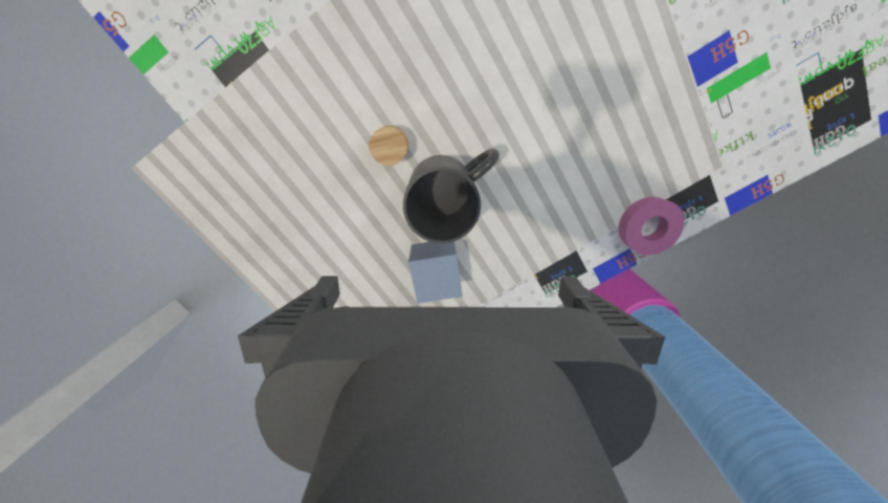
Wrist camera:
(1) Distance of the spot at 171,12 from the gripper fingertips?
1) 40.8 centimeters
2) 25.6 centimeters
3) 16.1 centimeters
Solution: 1) 40.8 centimeters
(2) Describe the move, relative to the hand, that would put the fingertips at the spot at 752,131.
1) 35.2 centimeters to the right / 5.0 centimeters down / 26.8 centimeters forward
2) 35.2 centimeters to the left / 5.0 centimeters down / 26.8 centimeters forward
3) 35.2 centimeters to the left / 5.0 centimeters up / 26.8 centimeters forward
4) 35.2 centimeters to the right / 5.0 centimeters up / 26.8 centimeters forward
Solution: 4) 35.2 centimeters to the right / 5.0 centimeters up / 26.8 centimeters forward
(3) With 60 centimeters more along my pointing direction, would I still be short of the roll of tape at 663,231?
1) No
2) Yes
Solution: 1) No
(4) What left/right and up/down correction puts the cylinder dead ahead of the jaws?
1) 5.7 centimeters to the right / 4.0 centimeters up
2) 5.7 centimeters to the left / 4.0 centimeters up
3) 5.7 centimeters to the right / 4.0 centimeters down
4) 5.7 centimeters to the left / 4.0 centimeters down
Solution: 2) 5.7 centimeters to the left / 4.0 centimeters up
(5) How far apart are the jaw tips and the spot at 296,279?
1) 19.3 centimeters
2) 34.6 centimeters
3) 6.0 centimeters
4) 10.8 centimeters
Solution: 2) 34.6 centimeters
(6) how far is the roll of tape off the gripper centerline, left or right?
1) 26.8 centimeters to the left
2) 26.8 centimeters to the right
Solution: 2) 26.8 centimeters to the right
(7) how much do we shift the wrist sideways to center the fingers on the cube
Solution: 1.1 centimeters to the left
